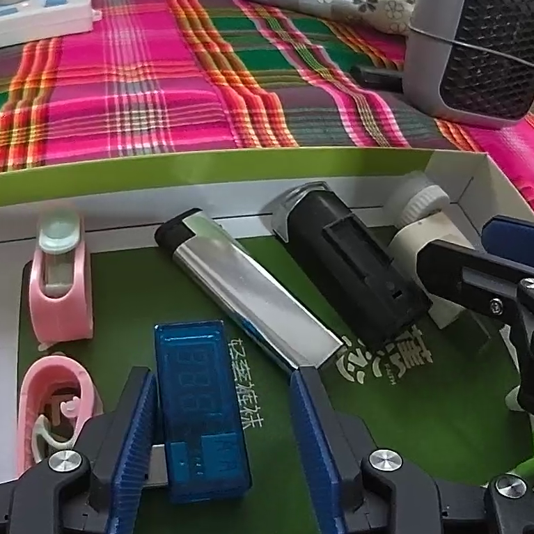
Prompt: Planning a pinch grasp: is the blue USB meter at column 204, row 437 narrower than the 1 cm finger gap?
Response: no

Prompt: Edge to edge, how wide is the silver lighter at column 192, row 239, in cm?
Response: about 2.0 cm

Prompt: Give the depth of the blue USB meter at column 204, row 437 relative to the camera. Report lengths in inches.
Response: about 4.2 in

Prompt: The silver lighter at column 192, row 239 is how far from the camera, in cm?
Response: about 15.3 cm

